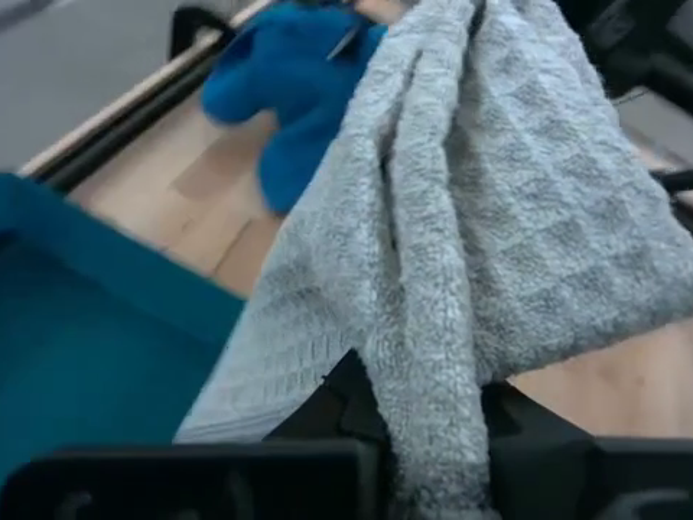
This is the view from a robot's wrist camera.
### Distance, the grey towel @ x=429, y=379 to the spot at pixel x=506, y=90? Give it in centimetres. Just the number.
5.5

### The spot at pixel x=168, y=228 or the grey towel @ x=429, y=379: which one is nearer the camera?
grey towel @ x=429, y=379

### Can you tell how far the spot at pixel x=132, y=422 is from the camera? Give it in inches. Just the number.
11.5

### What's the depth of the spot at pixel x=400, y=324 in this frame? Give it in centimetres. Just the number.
7.2

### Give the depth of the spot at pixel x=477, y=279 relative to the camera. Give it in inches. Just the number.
3.0

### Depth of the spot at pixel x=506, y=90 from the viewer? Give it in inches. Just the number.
3.3

